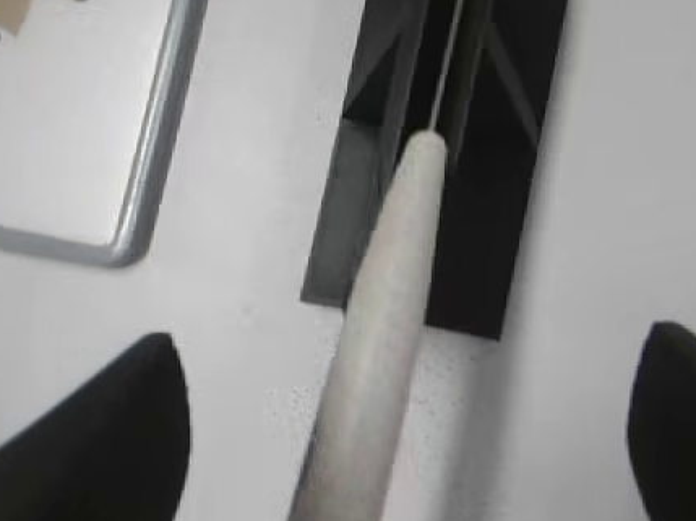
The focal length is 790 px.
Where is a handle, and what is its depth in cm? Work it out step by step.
Position in the image: (385, 305)
Edge pixels: (327, 383), (407, 403)
Span in the image = sqrt((407 - 327)**2 + (403 - 383)**2) = 82 px
Physical span ~ 1.7 cm
Distance = focal length * physical span / span in the image = 790 * 1.7 / 82 = 16.4 cm
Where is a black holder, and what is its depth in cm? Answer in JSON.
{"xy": [448, 114], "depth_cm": 18.3}
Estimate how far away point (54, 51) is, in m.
0.312
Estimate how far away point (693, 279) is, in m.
0.307
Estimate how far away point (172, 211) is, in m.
0.313
